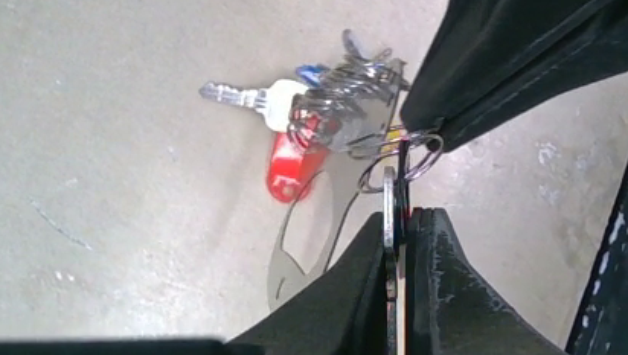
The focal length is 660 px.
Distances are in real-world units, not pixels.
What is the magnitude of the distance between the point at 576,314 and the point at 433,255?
297 millimetres

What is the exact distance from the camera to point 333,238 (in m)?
0.345

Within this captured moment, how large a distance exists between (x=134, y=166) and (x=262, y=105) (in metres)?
0.065

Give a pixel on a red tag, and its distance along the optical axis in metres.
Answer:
[287,171], 0.338 metres

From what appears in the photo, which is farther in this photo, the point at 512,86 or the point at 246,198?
the point at 246,198

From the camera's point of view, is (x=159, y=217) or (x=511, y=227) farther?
(x=511, y=227)

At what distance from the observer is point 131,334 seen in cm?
33.8

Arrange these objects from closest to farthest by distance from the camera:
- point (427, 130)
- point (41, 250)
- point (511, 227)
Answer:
point (427, 130)
point (41, 250)
point (511, 227)

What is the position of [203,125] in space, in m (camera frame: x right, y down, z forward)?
(-0.052, -0.026, 0.333)

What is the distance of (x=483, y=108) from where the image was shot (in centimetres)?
13.0

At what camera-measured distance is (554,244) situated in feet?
1.183

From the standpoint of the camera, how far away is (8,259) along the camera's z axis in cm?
32.9

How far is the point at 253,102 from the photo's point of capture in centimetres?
33.5

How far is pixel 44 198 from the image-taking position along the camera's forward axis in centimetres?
32.8

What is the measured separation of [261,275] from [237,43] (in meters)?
0.115

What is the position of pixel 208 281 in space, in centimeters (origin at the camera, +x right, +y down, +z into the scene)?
(-4.9, 4.9, 33.9)

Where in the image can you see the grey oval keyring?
(294, 256)

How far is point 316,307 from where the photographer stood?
92 mm

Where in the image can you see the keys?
[325, 101]

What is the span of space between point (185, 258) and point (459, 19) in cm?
23.0
